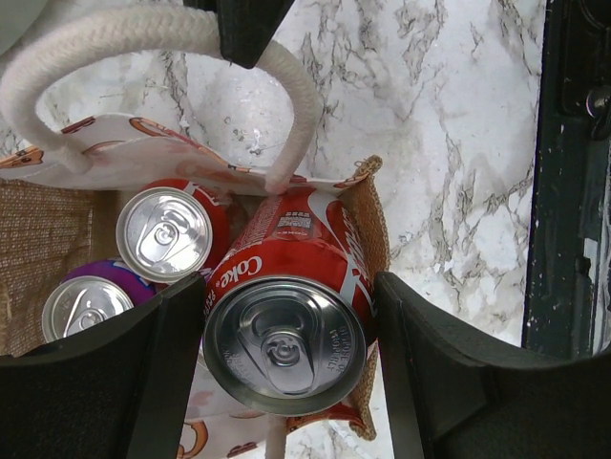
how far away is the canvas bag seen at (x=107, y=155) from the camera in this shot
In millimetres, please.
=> 208 mm
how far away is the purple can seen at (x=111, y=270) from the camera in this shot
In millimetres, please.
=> 217 mm
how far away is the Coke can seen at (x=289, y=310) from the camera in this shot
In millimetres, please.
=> 117 mm
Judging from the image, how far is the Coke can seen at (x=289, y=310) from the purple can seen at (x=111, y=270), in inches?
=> 6 in
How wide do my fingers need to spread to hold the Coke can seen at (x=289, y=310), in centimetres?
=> 6 cm
